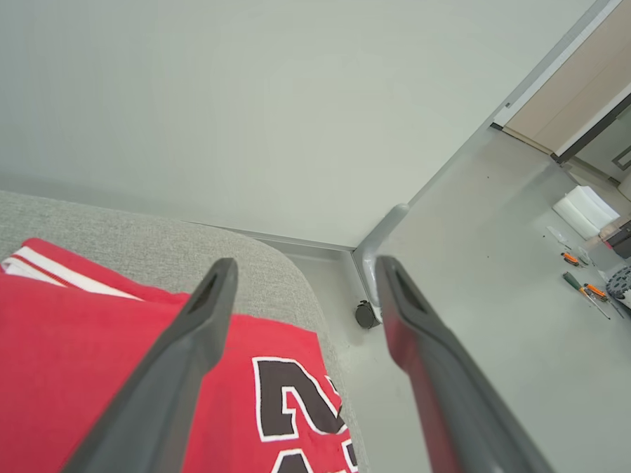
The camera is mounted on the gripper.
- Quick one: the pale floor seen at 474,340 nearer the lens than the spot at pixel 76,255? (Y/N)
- N
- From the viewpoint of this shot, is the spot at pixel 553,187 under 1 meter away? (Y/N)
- N
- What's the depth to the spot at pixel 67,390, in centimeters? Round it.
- approximately 13 centimeters
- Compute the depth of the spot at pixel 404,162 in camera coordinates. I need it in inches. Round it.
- approximately 27 inches
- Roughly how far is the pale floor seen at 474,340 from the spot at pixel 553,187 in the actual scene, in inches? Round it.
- approximately 97 inches
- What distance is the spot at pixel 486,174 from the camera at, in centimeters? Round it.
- approximately 232 centimeters
